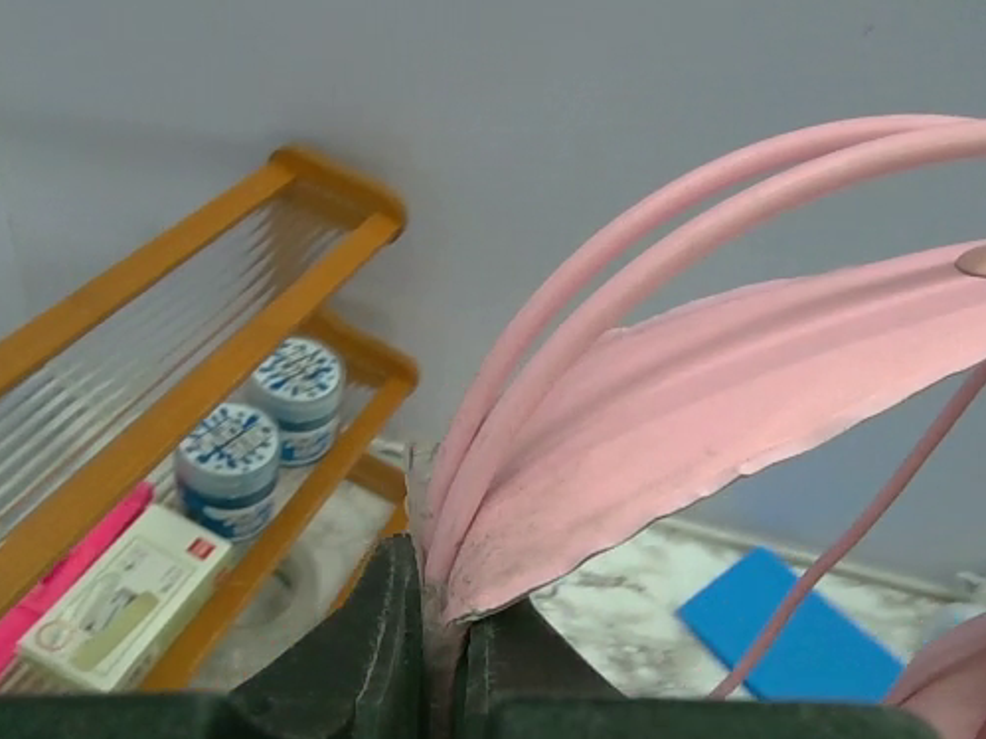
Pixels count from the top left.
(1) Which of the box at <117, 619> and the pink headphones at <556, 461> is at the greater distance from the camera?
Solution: box
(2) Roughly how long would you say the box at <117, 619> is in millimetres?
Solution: 114
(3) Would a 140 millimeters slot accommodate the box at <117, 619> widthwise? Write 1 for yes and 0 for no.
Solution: 1
